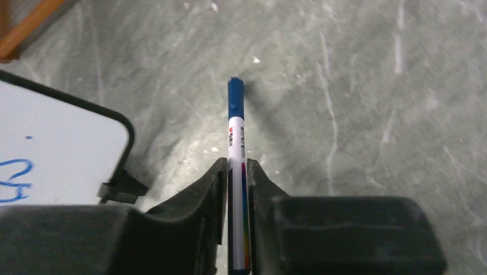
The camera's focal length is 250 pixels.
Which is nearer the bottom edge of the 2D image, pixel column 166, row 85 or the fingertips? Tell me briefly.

The fingertips are nearer the bottom of the 2D image than pixel column 166, row 85.

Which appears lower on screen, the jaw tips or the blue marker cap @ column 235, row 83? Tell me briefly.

In the photo, the jaw tips appear lower than the blue marker cap @ column 235, row 83.

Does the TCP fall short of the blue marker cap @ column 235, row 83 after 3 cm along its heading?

yes

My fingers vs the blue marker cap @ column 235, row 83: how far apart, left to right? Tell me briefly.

0.4 cm to the left or so.

